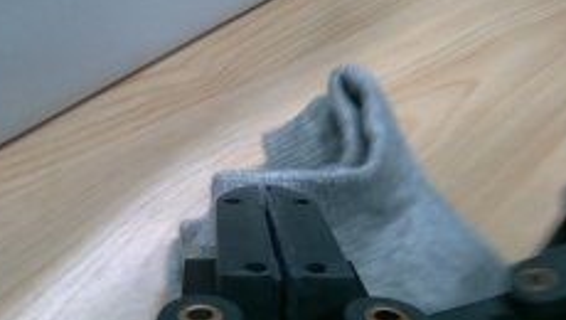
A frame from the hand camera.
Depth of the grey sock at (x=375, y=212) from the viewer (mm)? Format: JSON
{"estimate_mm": 131}
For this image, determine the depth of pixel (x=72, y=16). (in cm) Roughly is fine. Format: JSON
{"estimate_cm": 13}
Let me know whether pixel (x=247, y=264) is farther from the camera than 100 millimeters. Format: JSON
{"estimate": false}
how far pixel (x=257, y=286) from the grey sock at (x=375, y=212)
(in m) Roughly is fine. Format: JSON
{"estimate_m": 0.06}
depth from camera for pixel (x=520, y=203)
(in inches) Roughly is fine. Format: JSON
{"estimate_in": 8}
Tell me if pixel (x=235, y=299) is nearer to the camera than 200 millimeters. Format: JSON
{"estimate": true}
